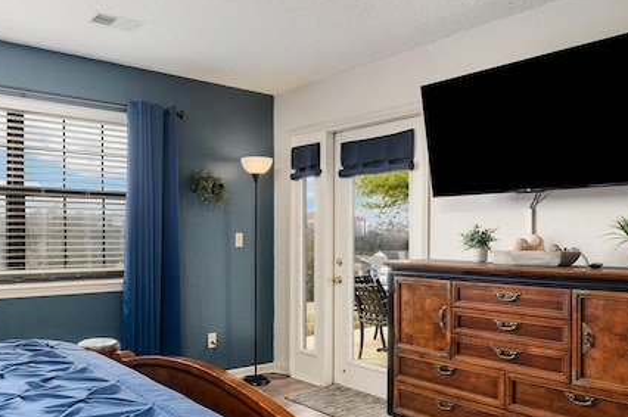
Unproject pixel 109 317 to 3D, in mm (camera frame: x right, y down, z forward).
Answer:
(-1496, 799, 3889)

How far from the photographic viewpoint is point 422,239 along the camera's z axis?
3.80m

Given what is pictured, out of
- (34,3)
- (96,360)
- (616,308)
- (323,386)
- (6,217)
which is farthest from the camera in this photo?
(323,386)

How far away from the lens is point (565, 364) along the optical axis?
2.57 metres

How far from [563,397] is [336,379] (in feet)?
7.20

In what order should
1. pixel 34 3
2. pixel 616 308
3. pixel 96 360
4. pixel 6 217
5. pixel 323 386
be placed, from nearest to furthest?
pixel 96 360, pixel 616 308, pixel 34 3, pixel 6 217, pixel 323 386

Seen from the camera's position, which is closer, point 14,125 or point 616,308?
point 616,308

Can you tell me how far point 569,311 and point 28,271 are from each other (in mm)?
3204

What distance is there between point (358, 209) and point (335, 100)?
880 mm

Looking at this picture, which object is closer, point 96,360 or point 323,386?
point 96,360

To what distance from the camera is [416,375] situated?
315 centimetres

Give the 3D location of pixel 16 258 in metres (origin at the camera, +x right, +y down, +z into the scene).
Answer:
(-1.98, 0.33, 3.50)

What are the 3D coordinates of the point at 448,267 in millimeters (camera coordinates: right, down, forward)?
(699, 312, 2959)

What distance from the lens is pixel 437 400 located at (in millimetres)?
3042

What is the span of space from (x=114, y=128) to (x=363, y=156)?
6.17ft

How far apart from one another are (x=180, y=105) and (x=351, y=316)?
2164 mm

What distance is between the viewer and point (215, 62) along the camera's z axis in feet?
13.3

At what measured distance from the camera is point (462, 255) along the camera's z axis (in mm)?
3561

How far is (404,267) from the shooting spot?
321 centimetres

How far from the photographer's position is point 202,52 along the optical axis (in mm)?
3828

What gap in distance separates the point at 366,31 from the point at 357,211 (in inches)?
55.9

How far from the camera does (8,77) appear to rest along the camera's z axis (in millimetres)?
3481

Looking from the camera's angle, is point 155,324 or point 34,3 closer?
point 34,3
